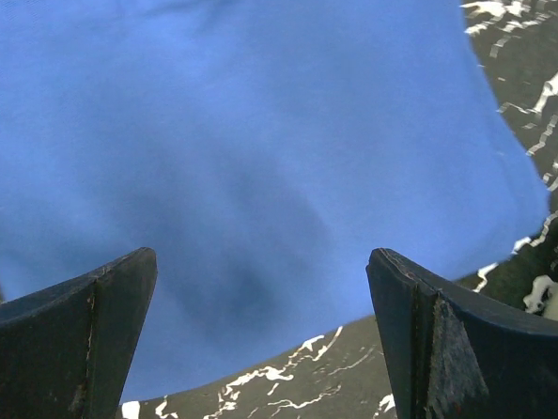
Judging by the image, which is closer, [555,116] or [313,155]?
[313,155]

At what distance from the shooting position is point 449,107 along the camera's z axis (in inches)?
8.49

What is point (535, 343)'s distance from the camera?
53 mm

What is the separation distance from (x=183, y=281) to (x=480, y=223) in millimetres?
174

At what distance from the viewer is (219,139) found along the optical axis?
0.193m

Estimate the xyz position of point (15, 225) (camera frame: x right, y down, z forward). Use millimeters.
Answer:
(-121, 8, 169)

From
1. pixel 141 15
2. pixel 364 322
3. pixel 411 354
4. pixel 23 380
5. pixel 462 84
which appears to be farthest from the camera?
pixel 364 322

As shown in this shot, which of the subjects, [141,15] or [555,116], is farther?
[555,116]

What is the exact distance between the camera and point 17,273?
168 millimetres

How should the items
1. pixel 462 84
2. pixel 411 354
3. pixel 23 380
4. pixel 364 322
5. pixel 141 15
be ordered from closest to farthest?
1. pixel 23 380
2. pixel 411 354
3. pixel 141 15
4. pixel 462 84
5. pixel 364 322

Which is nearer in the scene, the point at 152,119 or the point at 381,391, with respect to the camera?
the point at 152,119

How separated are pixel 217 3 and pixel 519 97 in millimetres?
235

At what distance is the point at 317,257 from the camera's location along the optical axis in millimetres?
199

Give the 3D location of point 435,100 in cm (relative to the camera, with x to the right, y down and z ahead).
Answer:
(9.0, -6.3, 21.2)

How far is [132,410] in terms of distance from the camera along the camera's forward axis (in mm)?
261

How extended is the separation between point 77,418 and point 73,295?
3.0 centimetres

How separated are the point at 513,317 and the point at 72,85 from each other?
7.45 inches

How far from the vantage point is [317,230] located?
20.0 cm

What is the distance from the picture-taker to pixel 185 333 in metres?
0.189

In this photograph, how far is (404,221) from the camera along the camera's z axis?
20.7cm

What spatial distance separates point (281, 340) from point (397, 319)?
98 mm

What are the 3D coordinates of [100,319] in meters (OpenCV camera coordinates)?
(-0.049, 0.030, 0.101)

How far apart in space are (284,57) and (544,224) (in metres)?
0.254
